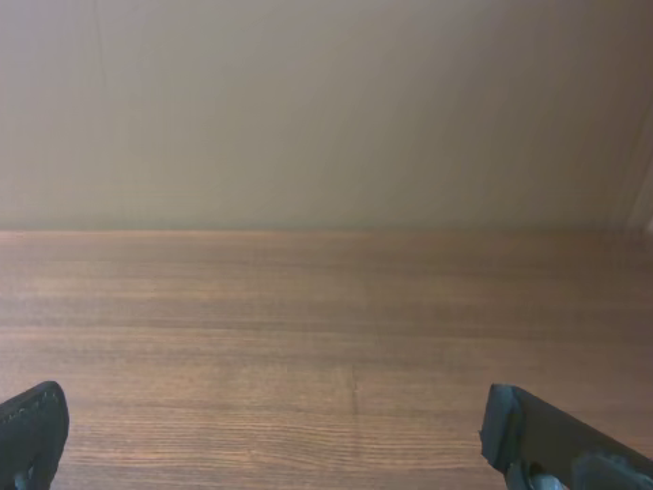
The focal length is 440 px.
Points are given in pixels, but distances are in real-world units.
Straight-line distance, pixel (116, 433) to pixel (208, 146): 38.8 centimetres.
Looking at pixel (518, 57) and pixel (60, 354), what sits nearer the lens is pixel (60, 354).
The straight-line distance between pixel (177, 176) and pixel (60, 354) is 29.9 centimetres.
